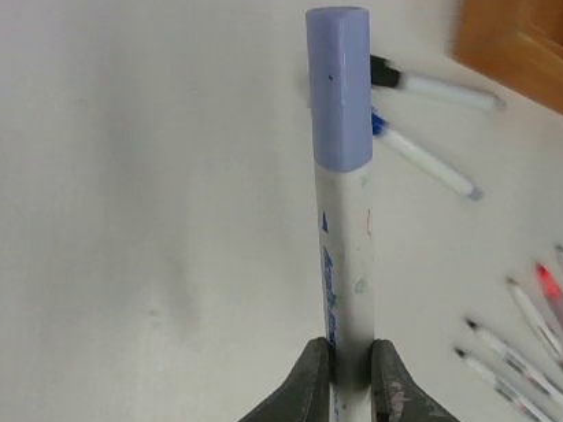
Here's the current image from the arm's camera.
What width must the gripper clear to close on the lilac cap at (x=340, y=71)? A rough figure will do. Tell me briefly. Width-wise, the lilac cap at (x=340, y=71) comes in at 1 centimetre.
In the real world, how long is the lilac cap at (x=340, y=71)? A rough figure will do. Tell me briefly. The estimate for the length of the lilac cap at (x=340, y=71) is 3 centimetres.
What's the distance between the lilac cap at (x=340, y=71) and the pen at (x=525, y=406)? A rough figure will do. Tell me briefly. The distance from the lilac cap at (x=340, y=71) to the pen at (x=525, y=406) is 30 centimetres.
